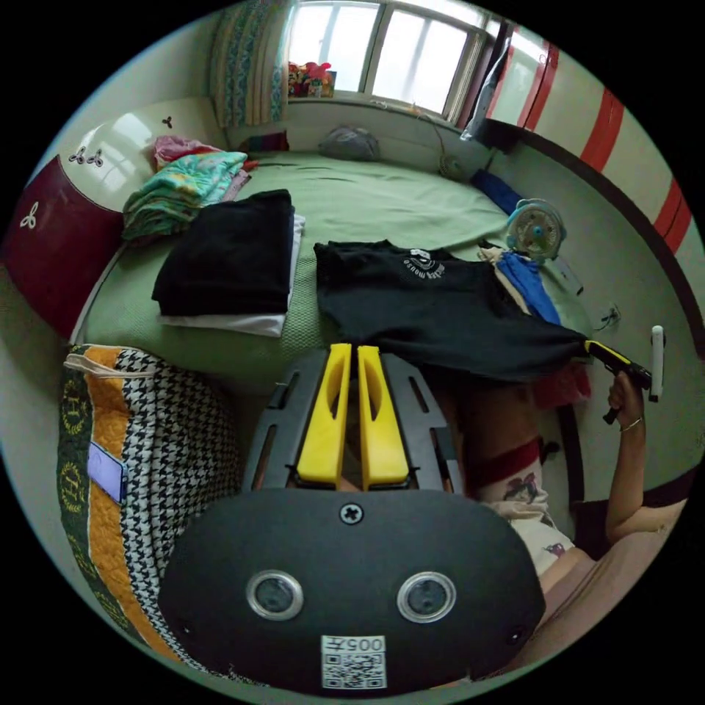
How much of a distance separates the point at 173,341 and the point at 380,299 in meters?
0.484

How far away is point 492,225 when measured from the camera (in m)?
0.826

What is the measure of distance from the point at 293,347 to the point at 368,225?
0.488m

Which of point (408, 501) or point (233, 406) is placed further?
point (233, 406)

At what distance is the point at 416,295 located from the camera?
486 mm

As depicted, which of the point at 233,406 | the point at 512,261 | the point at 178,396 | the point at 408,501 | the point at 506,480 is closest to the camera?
the point at 408,501

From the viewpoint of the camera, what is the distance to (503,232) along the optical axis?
808 mm

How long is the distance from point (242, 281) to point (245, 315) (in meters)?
0.069

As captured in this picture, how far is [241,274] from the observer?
36.4 centimetres

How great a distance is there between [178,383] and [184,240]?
33.3 centimetres

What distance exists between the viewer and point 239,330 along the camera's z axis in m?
0.384

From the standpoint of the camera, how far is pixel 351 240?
55.1 cm

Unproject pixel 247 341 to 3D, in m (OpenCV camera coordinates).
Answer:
(-0.225, -0.031, 0.396)

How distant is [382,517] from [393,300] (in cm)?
46.4

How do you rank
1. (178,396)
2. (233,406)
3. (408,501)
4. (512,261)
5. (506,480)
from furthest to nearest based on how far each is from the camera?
1. (233,406)
2. (512,261)
3. (178,396)
4. (506,480)
5. (408,501)

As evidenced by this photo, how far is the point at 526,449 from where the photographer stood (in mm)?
328

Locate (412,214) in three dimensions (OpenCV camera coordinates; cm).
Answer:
(23.3, -57.7, 70.1)

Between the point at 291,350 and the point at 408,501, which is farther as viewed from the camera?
the point at 291,350

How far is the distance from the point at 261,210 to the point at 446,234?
665 mm

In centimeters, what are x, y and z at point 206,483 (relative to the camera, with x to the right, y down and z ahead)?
(-39.7, 34.0, 40.0)

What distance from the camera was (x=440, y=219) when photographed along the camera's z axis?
2.383ft

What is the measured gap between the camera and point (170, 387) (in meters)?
0.363

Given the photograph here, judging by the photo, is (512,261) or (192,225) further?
(512,261)
